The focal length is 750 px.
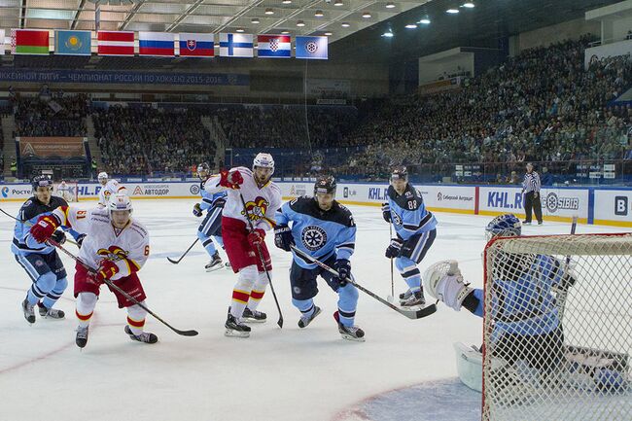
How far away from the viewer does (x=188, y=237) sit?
11.1 metres

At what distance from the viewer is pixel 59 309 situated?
5.54 meters

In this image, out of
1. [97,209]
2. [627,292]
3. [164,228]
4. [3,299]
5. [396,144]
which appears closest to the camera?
[627,292]

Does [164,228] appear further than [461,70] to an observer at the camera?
No

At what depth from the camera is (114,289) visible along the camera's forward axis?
4328 mm

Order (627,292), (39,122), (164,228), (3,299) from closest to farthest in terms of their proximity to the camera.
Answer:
(627,292)
(3,299)
(164,228)
(39,122)

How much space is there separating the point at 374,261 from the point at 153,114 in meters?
23.1

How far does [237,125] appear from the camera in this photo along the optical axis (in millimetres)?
30062

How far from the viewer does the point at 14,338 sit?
464 cm

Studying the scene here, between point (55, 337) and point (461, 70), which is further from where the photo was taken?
point (461, 70)

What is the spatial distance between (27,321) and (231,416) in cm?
257

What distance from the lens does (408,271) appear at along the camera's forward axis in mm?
5676

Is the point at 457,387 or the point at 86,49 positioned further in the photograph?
the point at 86,49

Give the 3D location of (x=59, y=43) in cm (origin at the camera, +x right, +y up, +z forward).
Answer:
(-592, 386, 1725)

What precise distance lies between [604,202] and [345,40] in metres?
14.2

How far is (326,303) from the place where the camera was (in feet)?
19.2

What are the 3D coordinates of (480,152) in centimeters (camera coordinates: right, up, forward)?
(365, 129, 1653)

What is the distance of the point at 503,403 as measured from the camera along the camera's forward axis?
9.14 ft

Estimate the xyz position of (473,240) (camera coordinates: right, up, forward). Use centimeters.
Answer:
(221, -42, 1050)

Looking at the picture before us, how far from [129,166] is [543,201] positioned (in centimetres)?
1498

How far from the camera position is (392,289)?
20.5 feet

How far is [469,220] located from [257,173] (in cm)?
960

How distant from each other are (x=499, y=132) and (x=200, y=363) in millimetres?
17887
